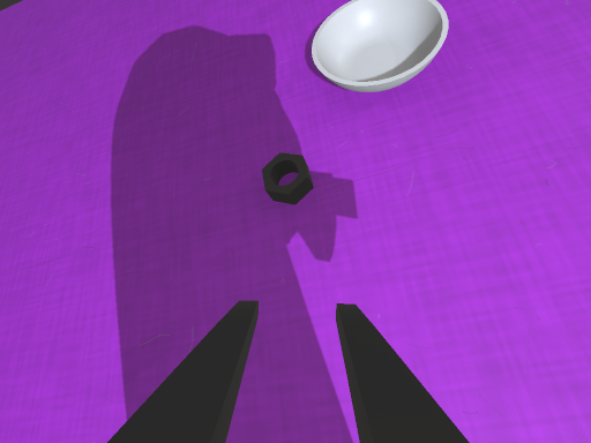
The depth at the bowl @ (379, 43) is 9 inches.
The nut @ (284, 169) appears at a camera distance of 8 inches.
The distance separating the bowl @ (379, 43) and the nut @ (284, 169) is roughly 4 inches.
Looking through the camera, point (438, 293) is about 6 inches away.
The camera is separated from point (259, 211) by 8 inches.
In this photo, of point (533, 120) and point (19, 160), the more distant one is point (19, 160).
Along the camera's viewing axis, point (525, 126) is 7 inches out.
